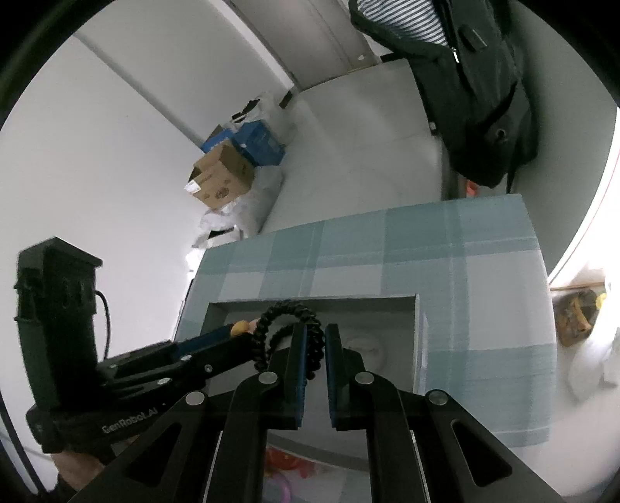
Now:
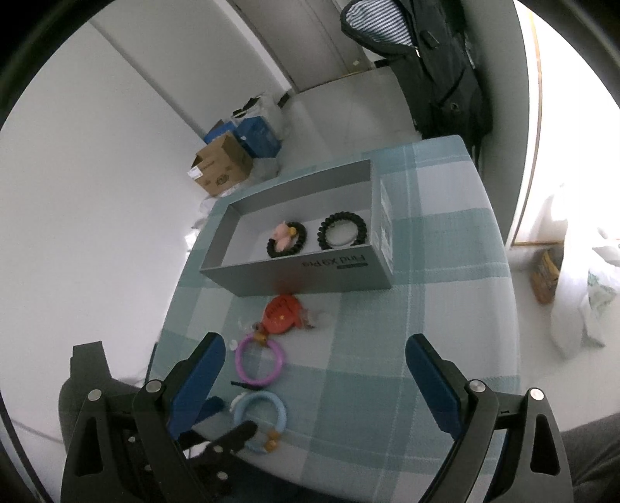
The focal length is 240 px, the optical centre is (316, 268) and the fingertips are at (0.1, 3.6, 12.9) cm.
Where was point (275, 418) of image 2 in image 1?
out of view
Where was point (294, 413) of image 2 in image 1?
out of view
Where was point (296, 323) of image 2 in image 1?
[303, 471]
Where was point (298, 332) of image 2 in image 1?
[305, 479]
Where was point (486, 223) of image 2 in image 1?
[544, 369]
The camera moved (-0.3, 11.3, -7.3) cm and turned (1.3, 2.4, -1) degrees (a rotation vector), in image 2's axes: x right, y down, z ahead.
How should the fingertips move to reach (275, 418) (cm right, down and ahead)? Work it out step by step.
Same point in image 1: out of view, so can't triangulate
Estimated depth: about 17.7 cm
Right of the camera: about -3.6 cm
Down from the camera: about 13.1 cm
Offset = (right, down, depth) - fingertips = (-3.6, 13.1, 17.7) - (0.1, 3.6, 12.9) = (-3.7, 9.5, 4.8) cm
Between the fingers? no
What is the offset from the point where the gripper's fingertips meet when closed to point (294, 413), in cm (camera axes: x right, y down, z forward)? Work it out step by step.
Same point in image 1: out of view, so can't triangulate
Estimated depth: about 17.3 cm
Right of the camera: about -1.9 cm
Down from the camera: about 12.0 cm
Offset = (right, down, depth) - fingertips = (-1.9, 12.0, 17.3) - (0.1, 3.6, 12.9) = (-2.0, 8.4, 4.4) cm
Between the fingers? no
